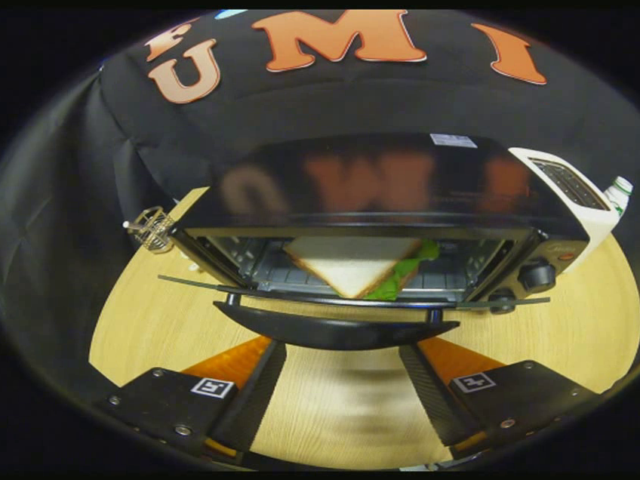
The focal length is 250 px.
<question>The point at (x=495, y=378) and the point at (x=306, y=400): which one is nearer to the camera?</question>
<answer>The point at (x=495, y=378).</answer>
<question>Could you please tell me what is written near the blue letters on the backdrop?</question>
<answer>The large letters on the backdrop are actually orange, not blue, and they include a U and an M.</answer>
<question>Find the distance between the black toaster oven @ (x=378, y=188) and the camera.</question>
<answer>~8.5 inches.</answer>
<question>Identify whichever of the point at (x=275, y=204) and the round wooden table @ (x=152, y=324) lies farther from the camera.</question>
<answer>The round wooden table @ (x=152, y=324).</answer>
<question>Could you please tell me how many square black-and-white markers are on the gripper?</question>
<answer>There are two square black-and-white markers on the gripper.</answer>
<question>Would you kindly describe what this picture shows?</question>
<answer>A two-fingered gripper faces an open black toaster oven with a sandwich inside, on a light wooden table in front of a dark cloth backdrop with orange letters.</answer>
